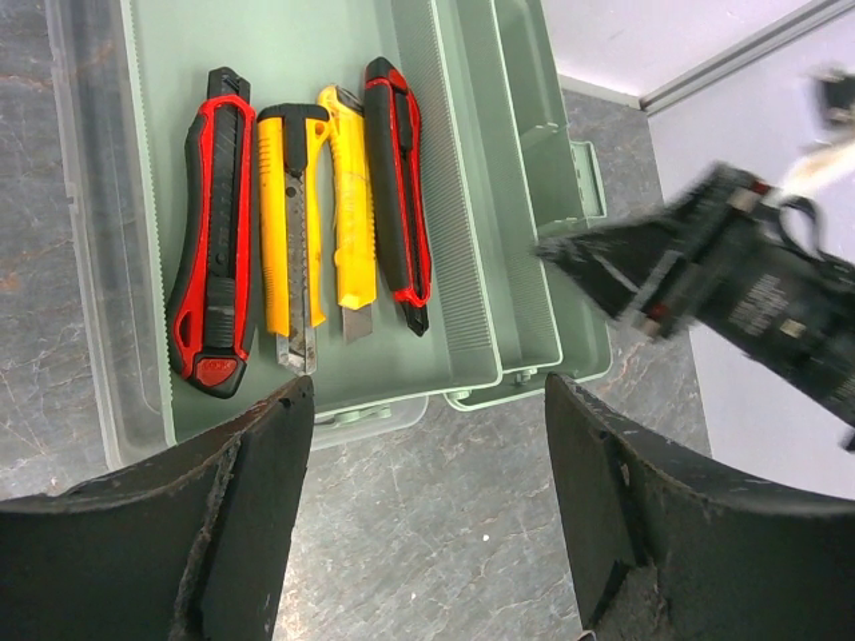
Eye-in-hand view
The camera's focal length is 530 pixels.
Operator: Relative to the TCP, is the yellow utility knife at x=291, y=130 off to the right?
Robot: No.
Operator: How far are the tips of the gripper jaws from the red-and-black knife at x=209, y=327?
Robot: Approximately 0.130 m.
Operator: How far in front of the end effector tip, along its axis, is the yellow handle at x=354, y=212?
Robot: Approximately 0.149 m.
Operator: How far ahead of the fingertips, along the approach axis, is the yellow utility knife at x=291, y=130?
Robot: Approximately 0.166 m.
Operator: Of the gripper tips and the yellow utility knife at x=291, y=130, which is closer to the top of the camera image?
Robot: The yellow utility knife at x=291, y=130.
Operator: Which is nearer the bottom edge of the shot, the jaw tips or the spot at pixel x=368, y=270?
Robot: The jaw tips.
